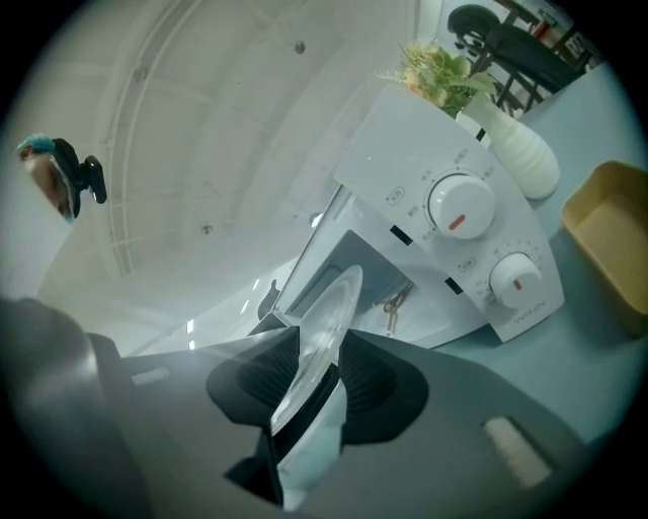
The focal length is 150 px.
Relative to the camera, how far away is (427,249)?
97 mm

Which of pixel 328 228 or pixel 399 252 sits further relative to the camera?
pixel 328 228

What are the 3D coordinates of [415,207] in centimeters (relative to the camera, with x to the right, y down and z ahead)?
(6.1, -3.2, 9.0)

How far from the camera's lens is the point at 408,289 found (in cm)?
29.4

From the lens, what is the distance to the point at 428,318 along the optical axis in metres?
0.187

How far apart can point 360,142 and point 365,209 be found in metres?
0.061

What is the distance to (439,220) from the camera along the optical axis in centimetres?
7.8

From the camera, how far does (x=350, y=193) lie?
136 mm

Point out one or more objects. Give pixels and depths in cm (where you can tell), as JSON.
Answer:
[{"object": "control knobs", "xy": [461, 208], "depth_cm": 6.8}, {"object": "plate", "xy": [329, 325]}]

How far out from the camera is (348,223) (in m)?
0.152

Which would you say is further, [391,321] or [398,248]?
[391,321]

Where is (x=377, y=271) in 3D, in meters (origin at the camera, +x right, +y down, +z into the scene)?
(0.164, 0.047, 0.452)

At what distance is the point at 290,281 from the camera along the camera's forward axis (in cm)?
25.0

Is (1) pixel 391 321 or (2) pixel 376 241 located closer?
(2) pixel 376 241

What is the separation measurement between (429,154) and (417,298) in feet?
0.797

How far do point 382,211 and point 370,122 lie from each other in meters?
0.061

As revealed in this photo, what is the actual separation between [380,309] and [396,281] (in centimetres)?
8.8

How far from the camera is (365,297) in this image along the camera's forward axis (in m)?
0.476
